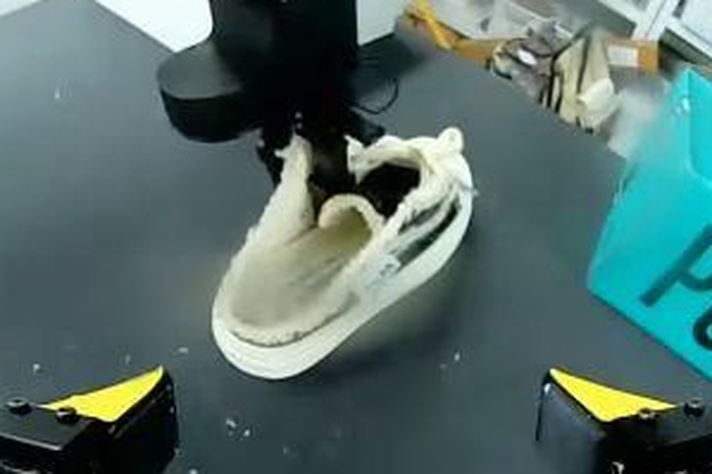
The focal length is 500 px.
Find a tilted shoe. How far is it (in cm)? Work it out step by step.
Location: (325, 270)
Edges: (283, 167), (389, 308)
Size in pixels = sqrt((389 - 283)^2 + (308 - 167)^2) = 176 px
True size ≈ 11.7 cm
Depth = focal length * true size / size in pixels = 500 * 11.7 / 176 = 33.2 cm
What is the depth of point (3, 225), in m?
0.328
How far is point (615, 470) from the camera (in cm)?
7.0
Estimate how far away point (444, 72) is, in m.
0.652
